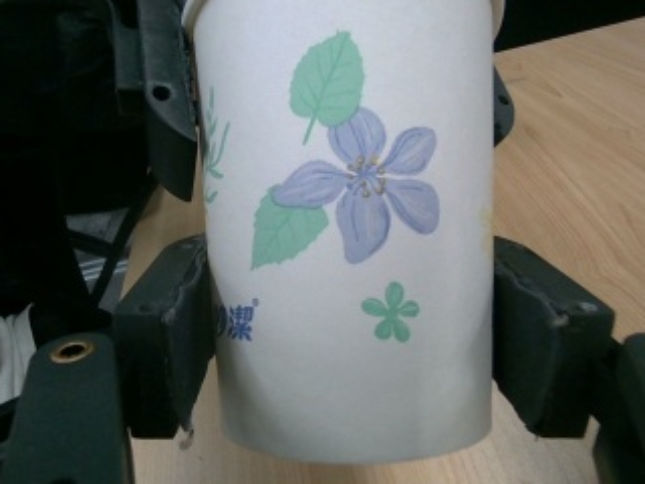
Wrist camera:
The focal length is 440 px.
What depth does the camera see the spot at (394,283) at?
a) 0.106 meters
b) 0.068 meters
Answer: b
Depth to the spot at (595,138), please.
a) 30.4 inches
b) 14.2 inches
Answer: b
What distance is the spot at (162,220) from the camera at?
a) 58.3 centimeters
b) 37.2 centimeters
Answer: b
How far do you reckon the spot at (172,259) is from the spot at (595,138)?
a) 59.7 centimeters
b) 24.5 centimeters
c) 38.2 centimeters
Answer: c
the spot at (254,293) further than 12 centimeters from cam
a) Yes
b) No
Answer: b
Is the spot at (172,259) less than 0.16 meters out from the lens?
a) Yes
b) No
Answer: a
